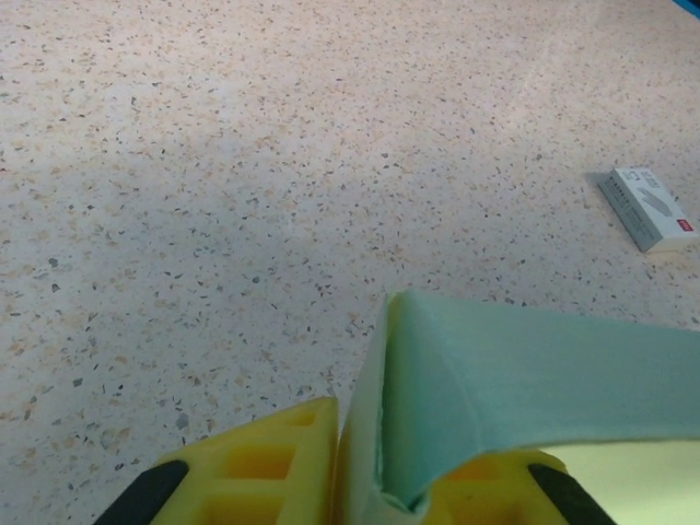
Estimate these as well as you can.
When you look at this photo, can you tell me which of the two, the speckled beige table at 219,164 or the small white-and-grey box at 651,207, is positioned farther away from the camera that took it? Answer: small white-and-grey box
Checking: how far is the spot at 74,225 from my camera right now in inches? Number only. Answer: 7.1
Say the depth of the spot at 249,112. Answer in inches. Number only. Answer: 9.5
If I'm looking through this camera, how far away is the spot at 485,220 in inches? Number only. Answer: 9.3
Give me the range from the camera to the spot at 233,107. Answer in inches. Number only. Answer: 9.4
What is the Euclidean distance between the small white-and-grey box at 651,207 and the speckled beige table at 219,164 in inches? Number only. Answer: 9.8
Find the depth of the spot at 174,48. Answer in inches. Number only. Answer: 10.1
